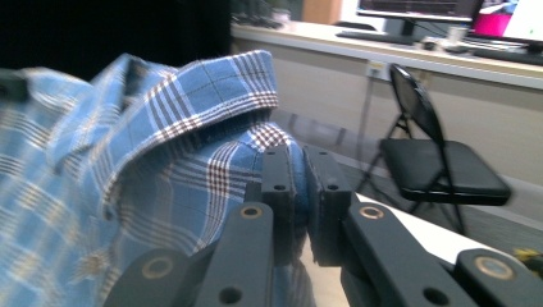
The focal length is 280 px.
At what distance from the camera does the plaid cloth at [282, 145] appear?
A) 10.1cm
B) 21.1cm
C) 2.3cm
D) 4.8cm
A)
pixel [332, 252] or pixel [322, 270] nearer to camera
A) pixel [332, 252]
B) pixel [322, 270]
A)
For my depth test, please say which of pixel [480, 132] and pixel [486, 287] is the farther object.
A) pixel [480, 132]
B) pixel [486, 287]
A)
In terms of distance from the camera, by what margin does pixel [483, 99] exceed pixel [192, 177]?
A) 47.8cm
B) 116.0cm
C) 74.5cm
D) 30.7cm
B)
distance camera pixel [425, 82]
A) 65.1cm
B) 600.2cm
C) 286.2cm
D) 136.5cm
D)
